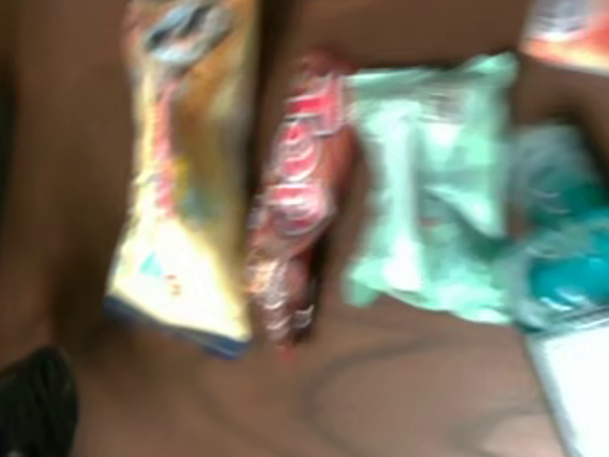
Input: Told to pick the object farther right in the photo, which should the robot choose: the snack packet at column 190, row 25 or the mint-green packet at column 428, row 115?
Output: the mint-green packet
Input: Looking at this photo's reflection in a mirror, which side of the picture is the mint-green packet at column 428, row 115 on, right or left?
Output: left
